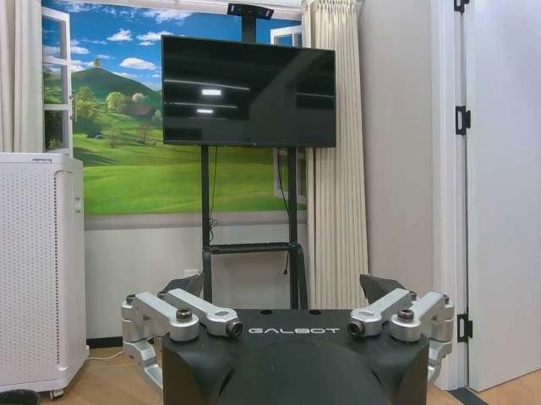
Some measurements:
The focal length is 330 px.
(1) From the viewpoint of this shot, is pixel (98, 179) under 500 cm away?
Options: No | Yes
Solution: Yes
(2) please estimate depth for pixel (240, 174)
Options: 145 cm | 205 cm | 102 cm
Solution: 205 cm
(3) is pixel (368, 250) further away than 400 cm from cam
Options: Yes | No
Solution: No
